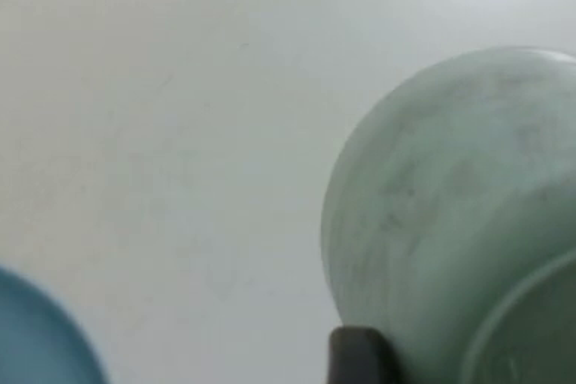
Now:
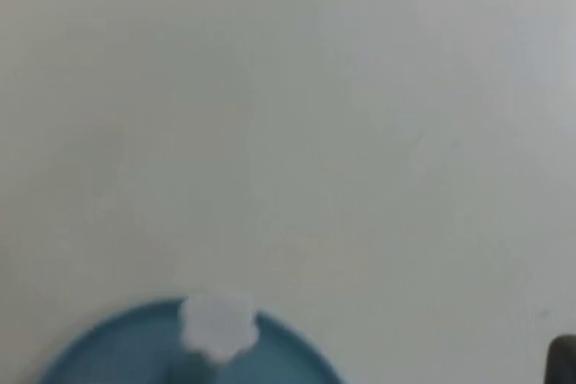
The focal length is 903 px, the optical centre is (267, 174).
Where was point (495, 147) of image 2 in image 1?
[339, 42]
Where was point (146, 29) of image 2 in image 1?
out of view
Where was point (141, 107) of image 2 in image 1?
out of view
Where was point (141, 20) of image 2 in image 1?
out of view
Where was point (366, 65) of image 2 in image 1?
out of view
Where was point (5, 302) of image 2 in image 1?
out of view
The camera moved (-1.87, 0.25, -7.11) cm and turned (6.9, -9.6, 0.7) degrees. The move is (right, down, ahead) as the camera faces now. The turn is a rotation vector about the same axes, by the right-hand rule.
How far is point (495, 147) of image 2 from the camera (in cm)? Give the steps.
Match in image 1: (339, 42)
Lens distortion: small
Corrected for the turn = (339, 42) rotated by (-6.9, 9.6, -0.7) degrees = (492, 148)
Disparity in x = 492 − 495 = -3 px, too small to triangulate
Depth ≈ 61.6 cm
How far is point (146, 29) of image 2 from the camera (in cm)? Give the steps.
Match in image 1: out of view, so can't triangulate
Depth ≈ 60.4 cm
